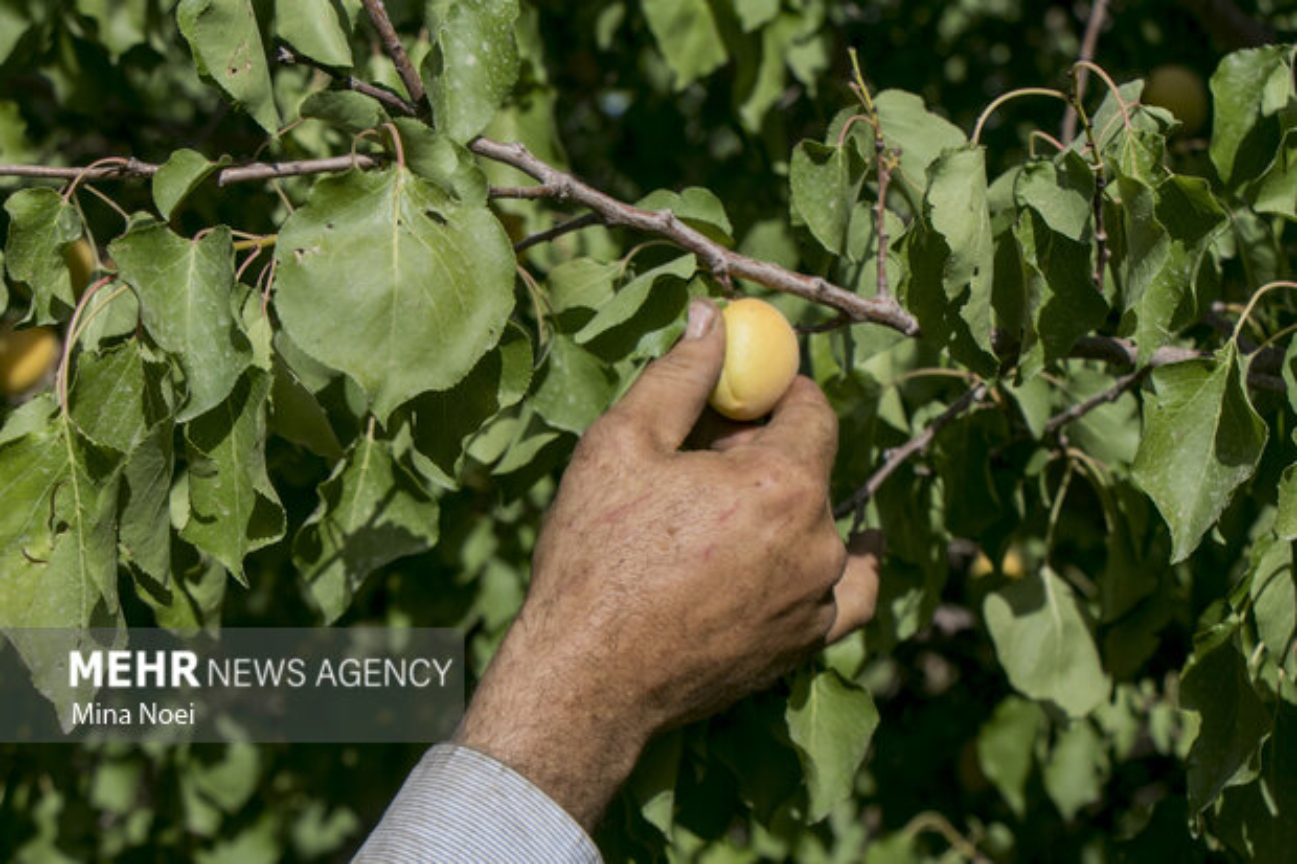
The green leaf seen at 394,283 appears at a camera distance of 62 cm.
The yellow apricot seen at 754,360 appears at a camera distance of 75 cm.
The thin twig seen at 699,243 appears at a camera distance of 74 cm.
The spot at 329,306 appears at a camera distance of 62 cm.
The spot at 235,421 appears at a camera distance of 67 cm.
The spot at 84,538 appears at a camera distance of 67 cm.
